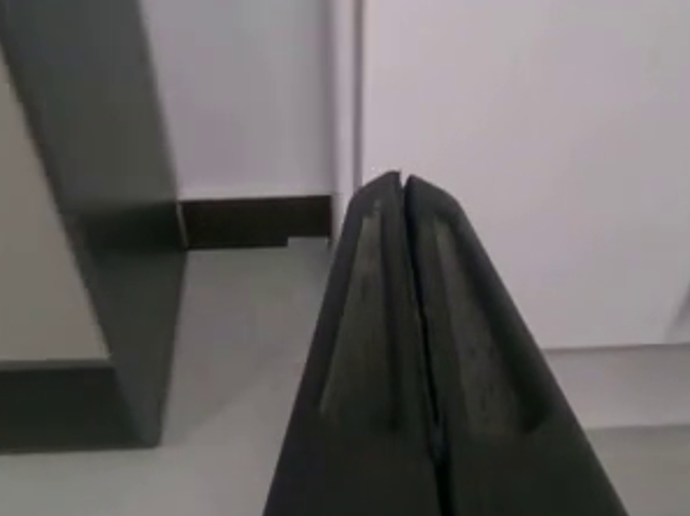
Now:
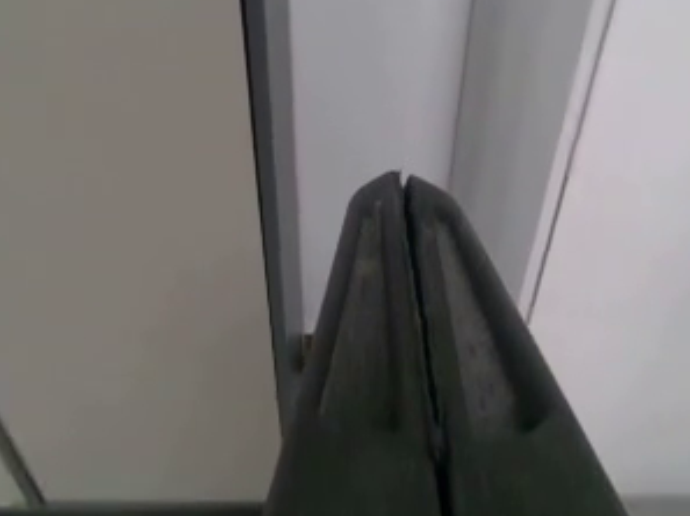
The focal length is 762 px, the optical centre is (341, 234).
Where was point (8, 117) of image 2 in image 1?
out of view
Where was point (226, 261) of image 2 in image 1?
out of view
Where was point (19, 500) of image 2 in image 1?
out of view
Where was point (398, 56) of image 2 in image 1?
out of view
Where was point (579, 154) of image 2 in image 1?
out of view
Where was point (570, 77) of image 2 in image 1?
out of view
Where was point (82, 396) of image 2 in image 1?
out of view
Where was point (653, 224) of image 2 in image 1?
out of view
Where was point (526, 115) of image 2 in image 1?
out of view
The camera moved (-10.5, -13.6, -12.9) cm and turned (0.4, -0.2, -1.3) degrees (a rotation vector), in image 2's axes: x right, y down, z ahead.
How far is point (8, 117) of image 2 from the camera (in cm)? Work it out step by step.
Match in image 1: out of view, so can't triangulate
Estimated depth ~ 37.0 cm
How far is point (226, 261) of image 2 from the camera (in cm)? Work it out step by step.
Match in image 1: out of view, so can't triangulate
Estimated depth ~ 43.2 cm
